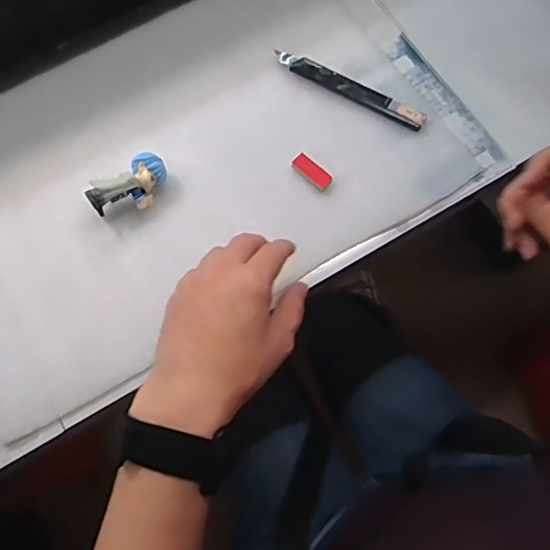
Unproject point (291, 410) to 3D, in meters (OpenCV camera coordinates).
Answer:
(0.018, 0.148, 0.584)

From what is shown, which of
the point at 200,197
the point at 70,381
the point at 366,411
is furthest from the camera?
the point at 366,411

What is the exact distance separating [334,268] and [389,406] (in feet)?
0.811

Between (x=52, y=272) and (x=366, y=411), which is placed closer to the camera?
(x=52, y=272)

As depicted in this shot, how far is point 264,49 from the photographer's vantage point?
1.519ft

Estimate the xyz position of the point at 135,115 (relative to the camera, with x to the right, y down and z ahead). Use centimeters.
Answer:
(-11.9, -13.5, 45.3)

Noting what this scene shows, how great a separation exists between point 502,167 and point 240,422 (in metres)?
0.349

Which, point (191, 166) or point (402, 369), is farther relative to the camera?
point (402, 369)

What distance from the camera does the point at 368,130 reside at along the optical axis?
44.1cm

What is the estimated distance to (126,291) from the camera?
40.7 centimetres

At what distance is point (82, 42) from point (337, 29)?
0.221 m

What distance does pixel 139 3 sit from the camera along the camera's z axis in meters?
0.461

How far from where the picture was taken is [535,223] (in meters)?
0.365

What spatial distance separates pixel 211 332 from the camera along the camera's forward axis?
0.942 ft

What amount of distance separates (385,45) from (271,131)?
5.25 inches

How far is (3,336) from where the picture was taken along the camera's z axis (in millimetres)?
403

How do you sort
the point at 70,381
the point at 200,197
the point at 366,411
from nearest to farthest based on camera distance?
the point at 70,381 < the point at 200,197 < the point at 366,411

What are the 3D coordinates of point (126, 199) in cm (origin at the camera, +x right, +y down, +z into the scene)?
(-11.7, -6.0, 42.1)

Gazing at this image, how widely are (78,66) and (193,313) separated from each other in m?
0.293

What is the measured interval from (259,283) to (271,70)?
0.784 ft

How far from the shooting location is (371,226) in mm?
419

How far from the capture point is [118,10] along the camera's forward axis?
457 millimetres

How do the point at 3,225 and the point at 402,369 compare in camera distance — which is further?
the point at 402,369
